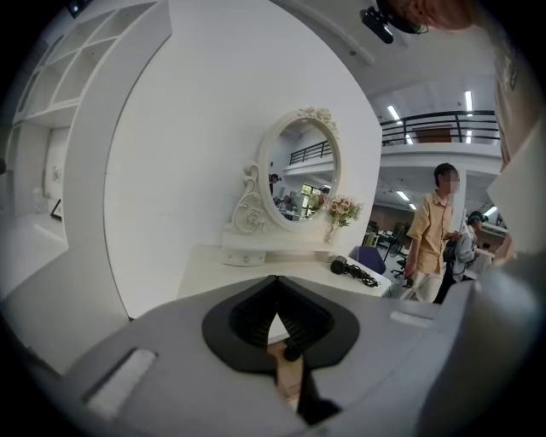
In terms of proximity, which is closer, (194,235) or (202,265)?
(202,265)

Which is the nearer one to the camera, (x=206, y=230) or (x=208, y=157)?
(x=208, y=157)

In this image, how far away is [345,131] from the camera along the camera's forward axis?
2.294 ft

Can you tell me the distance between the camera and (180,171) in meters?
0.456

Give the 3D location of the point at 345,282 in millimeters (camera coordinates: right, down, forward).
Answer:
(327, 300, 508)

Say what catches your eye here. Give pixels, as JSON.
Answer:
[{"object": "person", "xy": [432, 231]}]

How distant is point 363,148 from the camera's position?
2.678ft

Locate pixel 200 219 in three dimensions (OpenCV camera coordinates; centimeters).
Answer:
(-33.0, 1.0, 53.4)

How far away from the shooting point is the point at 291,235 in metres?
0.692

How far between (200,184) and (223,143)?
203 millimetres

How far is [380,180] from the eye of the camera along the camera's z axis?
10.731ft

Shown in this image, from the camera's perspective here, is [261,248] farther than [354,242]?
No

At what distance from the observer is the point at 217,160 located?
503 mm

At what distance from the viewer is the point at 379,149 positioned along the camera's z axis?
951mm

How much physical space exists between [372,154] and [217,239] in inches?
52.81

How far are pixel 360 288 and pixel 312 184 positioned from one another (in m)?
0.587

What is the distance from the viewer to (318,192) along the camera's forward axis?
0.748 m

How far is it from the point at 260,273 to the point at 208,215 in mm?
340
